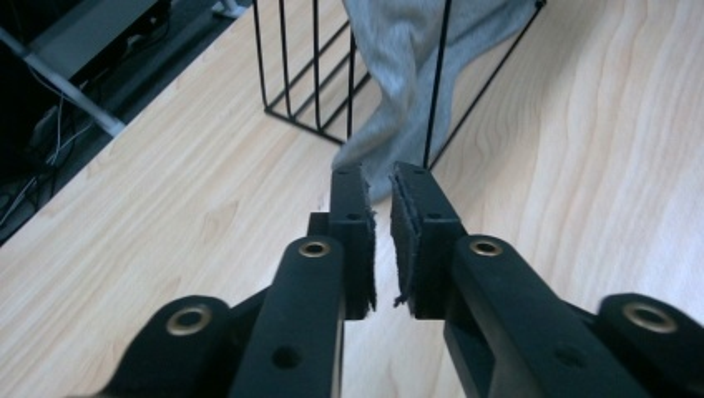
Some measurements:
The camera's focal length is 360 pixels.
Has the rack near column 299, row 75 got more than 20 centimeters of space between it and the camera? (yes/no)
yes
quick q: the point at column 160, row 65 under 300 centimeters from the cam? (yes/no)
yes
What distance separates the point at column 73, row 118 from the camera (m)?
1.561
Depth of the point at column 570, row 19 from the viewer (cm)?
28.0
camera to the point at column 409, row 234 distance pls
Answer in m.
0.086
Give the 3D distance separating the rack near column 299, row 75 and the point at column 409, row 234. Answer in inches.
11.0
